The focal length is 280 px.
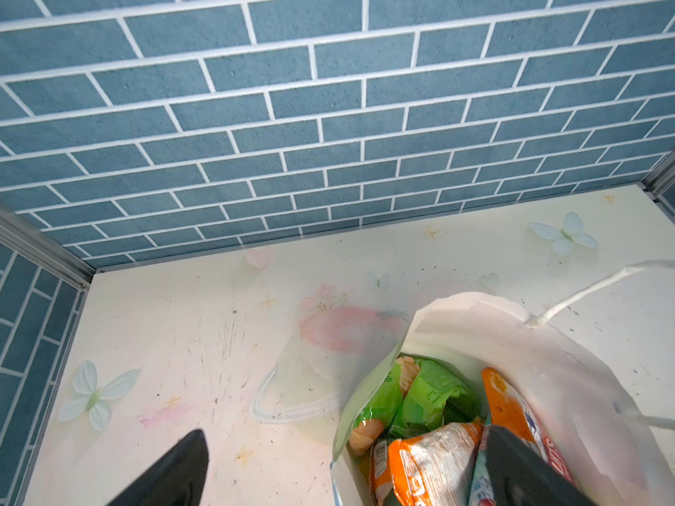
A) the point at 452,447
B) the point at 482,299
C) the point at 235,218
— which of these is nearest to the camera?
the point at 482,299

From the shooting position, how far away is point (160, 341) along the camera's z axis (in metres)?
0.475

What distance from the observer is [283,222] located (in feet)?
1.868

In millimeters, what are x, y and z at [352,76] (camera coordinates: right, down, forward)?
(20, -208, 380)

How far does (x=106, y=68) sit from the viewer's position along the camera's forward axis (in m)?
0.341

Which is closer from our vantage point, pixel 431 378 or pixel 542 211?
pixel 431 378

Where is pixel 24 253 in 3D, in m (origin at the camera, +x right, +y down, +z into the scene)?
(-0.517, 0.000, 0.486)

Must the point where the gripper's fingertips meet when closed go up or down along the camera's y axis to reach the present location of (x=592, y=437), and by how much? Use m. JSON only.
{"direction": "down", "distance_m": 0.053}

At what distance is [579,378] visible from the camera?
0.171 m

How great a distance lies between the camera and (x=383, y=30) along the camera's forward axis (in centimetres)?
34.6

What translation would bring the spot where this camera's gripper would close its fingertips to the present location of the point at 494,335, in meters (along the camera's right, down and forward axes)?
(0.121, 0.002, 0.124)

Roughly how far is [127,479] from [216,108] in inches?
18.73

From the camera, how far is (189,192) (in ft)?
1.590

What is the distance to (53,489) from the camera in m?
0.368

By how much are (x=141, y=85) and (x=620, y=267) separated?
2.543ft

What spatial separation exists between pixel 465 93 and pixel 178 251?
1.882ft

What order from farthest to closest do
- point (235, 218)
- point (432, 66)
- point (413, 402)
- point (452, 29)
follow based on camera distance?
point (235, 218)
point (432, 66)
point (452, 29)
point (413, 402)

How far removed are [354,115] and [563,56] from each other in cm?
29.0

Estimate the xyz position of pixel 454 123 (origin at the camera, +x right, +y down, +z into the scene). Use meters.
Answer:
(0.181, -0.184, 0.450)

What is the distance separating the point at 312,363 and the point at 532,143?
513 mm

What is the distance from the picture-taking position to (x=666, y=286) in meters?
0.467

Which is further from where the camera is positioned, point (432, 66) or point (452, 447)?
point (432, 66)

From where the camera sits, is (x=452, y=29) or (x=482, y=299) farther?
(x=452, y=29)

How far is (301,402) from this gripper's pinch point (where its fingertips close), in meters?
0.355

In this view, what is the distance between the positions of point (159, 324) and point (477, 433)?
1.648 ft

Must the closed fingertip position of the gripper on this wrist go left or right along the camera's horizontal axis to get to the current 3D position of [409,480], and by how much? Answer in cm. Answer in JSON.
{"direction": "right", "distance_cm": 5.1}

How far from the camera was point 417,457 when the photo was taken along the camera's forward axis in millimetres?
202
